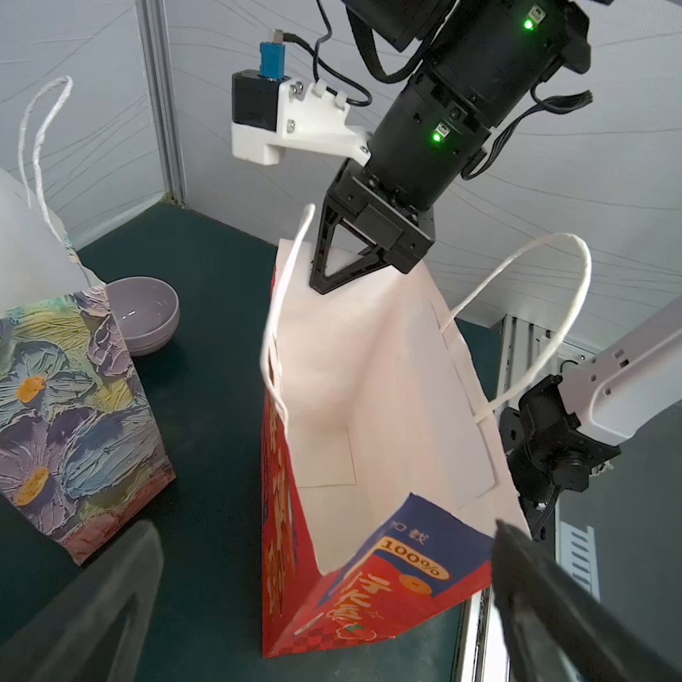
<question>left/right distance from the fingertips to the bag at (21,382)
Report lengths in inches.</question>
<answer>Maybe 7.5 inches left.</answer>
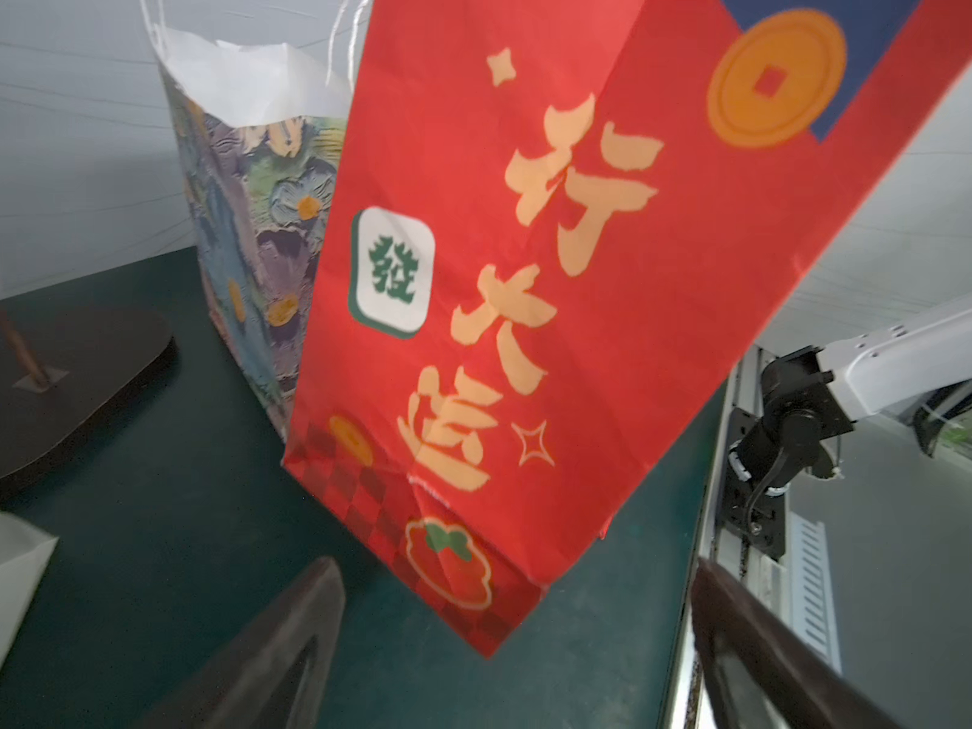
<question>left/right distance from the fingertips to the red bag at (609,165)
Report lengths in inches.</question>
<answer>Maybe 0.8 inches right.</answer>
